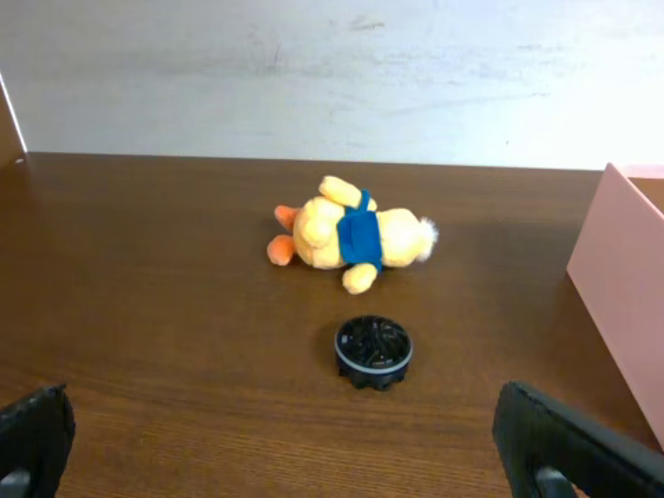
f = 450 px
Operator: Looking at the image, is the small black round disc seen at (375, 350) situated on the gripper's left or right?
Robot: Should be right.
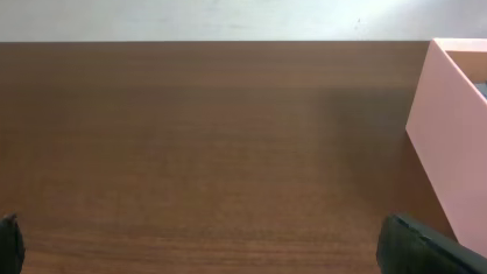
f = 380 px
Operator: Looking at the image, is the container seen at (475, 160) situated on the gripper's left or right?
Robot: Should be right.
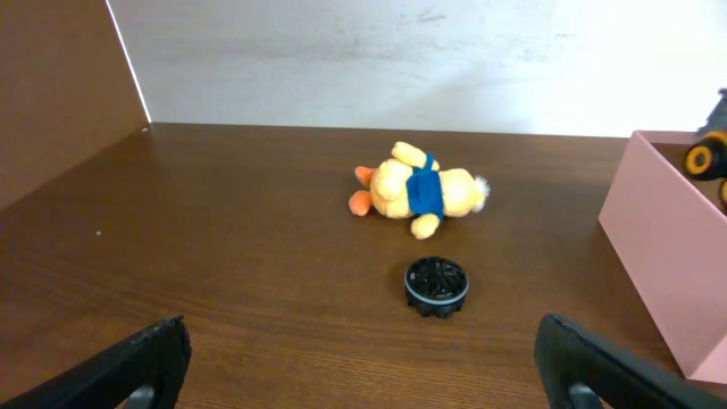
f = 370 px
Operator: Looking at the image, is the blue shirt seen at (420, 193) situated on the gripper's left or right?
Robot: Should be right.
